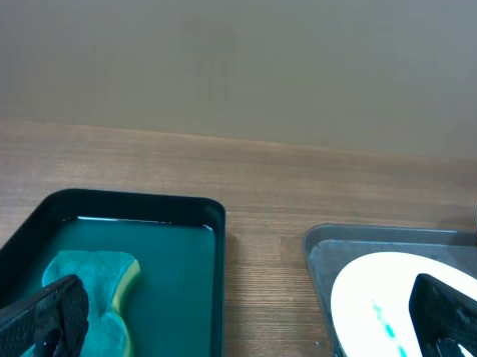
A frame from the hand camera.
Looking at this photo, which direction (right or left) should the gripper shift to avoid the tray at <336, 243>? Left.
Moving 0.17 m along the pointing direction, do the gripper's fingertips overshoot the tray at <336, 243>? No.
which direction does the green-and-yellow sponge at <106, 270> have to move sideways to be centered in the pic? Right.
Picture the gripper moving 0.07 m forward the way it points: would its fingertips end up past the green-and-yellow sponge at <106, 270>? No.
